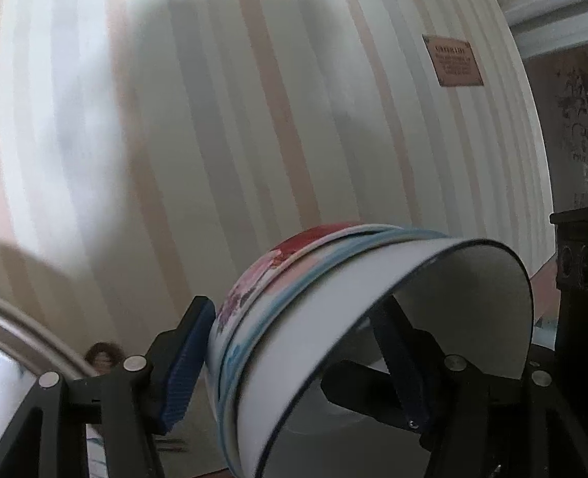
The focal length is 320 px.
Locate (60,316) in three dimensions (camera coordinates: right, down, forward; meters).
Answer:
(-0.136, 0.048, 0.143)

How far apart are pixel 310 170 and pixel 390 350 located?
12.7 centimetres

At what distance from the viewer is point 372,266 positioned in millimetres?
67

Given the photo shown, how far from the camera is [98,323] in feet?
0.502

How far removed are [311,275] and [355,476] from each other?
9.1 centimetres

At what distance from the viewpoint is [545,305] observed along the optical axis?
340 mm

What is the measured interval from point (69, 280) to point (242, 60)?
16.5cm

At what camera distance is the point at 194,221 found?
0.555 ft

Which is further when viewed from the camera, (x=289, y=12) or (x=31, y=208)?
(x=289, y=12)

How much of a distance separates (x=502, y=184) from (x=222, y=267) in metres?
0.289

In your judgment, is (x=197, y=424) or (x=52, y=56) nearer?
(x=52, y=56)

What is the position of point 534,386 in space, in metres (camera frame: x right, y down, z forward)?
(0.063, 0.041, 0.058)

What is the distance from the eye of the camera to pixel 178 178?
0.163 m

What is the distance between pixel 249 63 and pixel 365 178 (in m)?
0.108

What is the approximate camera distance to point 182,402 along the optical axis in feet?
0.251

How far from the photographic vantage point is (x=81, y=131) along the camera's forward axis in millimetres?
137

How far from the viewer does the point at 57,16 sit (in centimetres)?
11.5

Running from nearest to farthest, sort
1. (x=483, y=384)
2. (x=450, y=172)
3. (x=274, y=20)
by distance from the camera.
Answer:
1. (x=483, y=384)
2. (x=274, y=20)
3. (x=450, y=172)

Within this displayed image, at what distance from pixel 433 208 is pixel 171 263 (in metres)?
0.199

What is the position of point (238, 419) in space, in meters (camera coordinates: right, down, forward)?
(-0.014, 0.045, 0.068)

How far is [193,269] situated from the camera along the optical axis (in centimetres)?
17.2

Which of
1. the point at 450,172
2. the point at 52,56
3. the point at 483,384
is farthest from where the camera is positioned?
the point at 450,172

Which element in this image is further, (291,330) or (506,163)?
(506,163)
